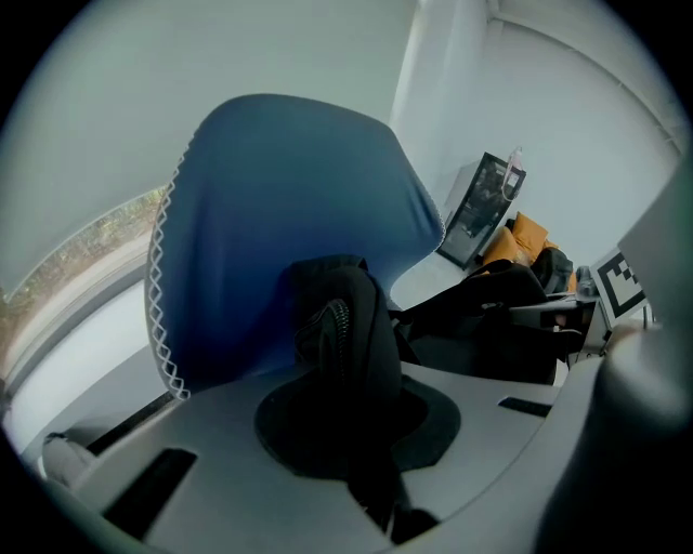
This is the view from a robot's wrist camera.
- sensor-to-spot at <448, 239> distance (millimetres): 1396
- depth reading for the spot at <455, 146> (millimetres): 1138
- camera-to-spot at <391, 174> distance (millimetres): 219
